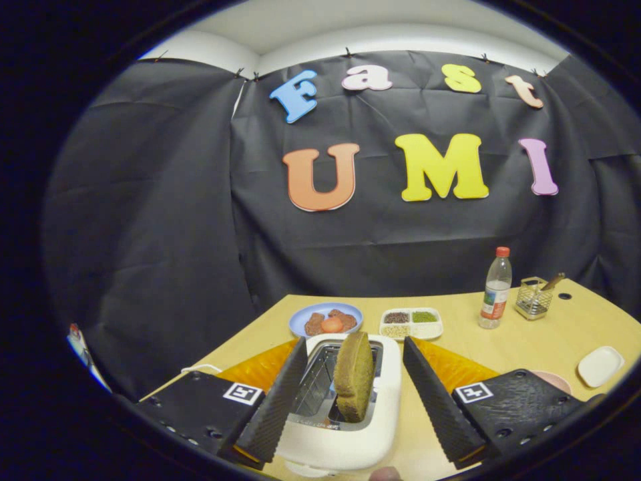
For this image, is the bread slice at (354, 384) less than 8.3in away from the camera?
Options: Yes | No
Yes

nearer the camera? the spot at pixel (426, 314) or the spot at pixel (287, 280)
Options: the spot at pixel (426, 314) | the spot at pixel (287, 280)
the spot at pixel (426, 314)

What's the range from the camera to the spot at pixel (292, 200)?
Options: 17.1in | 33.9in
33.9in

